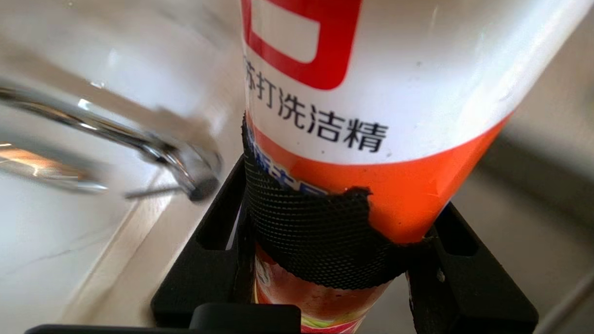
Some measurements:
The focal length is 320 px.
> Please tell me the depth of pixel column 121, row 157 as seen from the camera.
448 mm
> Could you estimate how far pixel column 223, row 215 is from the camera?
97 mm
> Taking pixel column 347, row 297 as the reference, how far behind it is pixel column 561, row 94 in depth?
190 mm
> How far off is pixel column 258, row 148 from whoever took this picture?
74 mm
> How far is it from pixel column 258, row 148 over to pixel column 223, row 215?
34 mm
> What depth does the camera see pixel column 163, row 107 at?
447 mm
